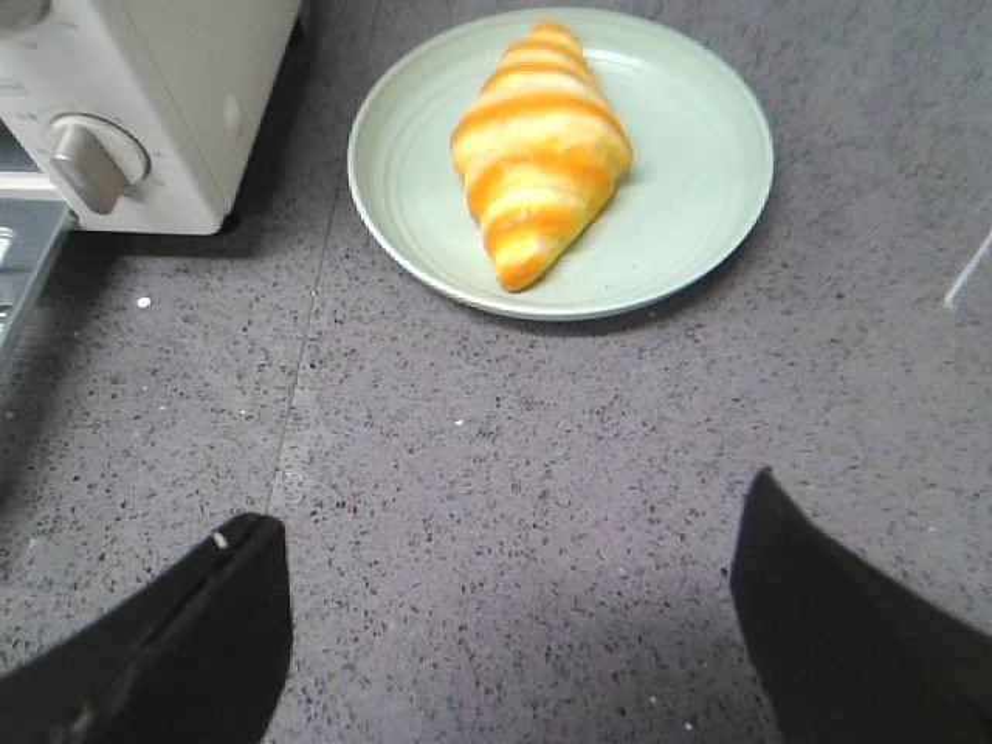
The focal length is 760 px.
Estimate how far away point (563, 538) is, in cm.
29.0
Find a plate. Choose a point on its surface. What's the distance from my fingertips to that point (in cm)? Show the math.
Where the fingertips would meet: at (510, 563), depth ≈ 11.7 cm
Plate: at (690, 197), depth ≈ 36.4 cm
Ahead = object depth − fingertip depth = 36.4 − 11.7 = 24.7 cm
Right of the fingertips ≈ 9.2 cm
Down from the fingertips ≈ -10.6 cm
Total distance = √(ahead² + right² + down²) = √(24.7² + 9.2² + (-10.6)²) = 28.4 cm
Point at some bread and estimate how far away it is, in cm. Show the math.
Pixel: (543, 151)
Edge pixels: (467, 188), (614, 114)
Span in the image = √((614 − 467)² + (188 − 114)²) = 165 px
Actual span ≈ 7.3 cm
Depth = focal length × actual span ÷ span in the image = 760 × 7.3 ÷ 165 = 33.6 cm
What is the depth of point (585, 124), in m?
0.33
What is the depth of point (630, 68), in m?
0.40
